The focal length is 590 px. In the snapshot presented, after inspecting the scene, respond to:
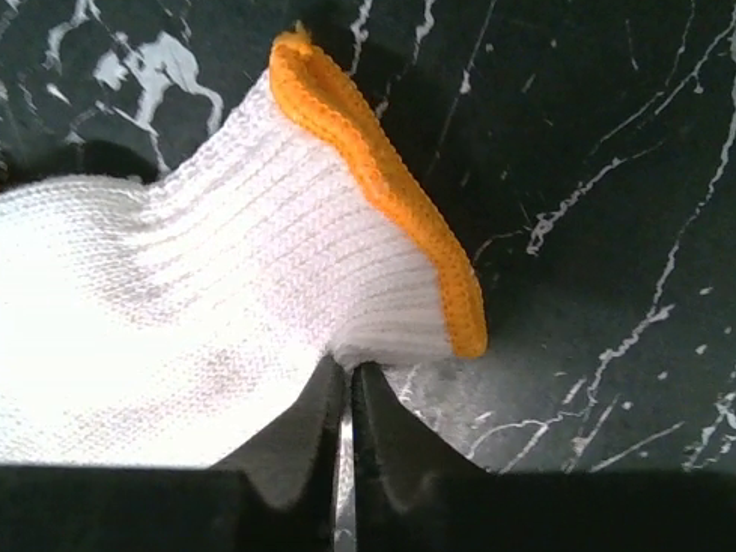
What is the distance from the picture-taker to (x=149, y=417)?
15.0cm

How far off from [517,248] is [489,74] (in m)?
0.04

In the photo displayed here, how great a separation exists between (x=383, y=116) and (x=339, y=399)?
6.0 centimetres

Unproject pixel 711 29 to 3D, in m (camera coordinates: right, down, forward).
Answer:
(0.064, -0.046, 0.111)

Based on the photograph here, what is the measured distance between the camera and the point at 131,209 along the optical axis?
0.14 m

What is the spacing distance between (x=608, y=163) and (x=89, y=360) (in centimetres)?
13.0

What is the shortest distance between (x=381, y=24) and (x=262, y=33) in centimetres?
2.5

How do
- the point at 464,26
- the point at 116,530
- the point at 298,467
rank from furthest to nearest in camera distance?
the point at 464,26 > the point at 298,467 > the point at 116,530

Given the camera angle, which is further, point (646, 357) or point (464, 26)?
point (646, 357)

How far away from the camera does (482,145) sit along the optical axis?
0.13 m

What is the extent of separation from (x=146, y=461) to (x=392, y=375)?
6.9 centimetres

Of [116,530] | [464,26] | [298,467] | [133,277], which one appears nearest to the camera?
[116,530]

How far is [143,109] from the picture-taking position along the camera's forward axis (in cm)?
13.5

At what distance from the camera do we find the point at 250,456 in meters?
0.08

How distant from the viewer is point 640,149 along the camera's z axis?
121 millimetres

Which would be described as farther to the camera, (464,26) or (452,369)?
(452,369)

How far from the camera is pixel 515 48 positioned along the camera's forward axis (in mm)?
118

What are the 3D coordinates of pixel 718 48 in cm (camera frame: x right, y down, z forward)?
(6.6, -4.3, 11.2)

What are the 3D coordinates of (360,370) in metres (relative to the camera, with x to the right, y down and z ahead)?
(-0.002, 0.021, 0.128)

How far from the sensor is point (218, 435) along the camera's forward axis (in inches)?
5.94

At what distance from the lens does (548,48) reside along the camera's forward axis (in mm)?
117

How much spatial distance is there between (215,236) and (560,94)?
81 mm

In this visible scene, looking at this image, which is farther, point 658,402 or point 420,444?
point 658,402
